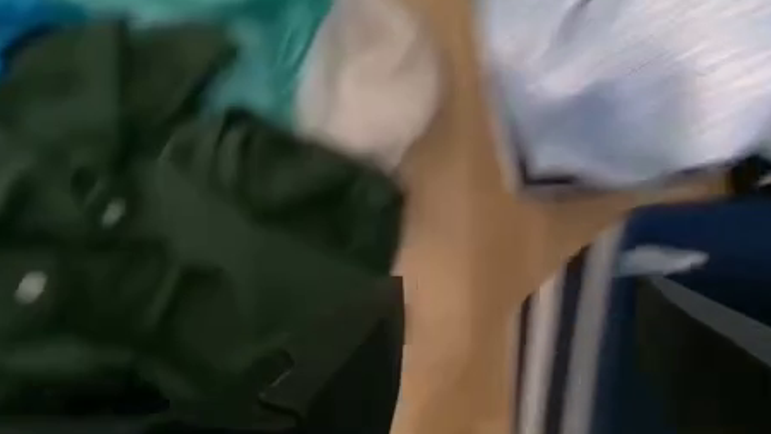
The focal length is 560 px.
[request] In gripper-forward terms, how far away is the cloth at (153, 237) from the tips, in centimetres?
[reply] approx. 22.7 centimetres
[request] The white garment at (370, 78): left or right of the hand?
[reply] left
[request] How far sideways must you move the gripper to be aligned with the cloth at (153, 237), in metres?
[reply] left 0.212 metres
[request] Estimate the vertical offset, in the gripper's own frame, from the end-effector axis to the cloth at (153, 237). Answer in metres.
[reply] down 0.080 metres
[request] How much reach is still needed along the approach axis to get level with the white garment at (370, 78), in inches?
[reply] approx. 13.3 inches
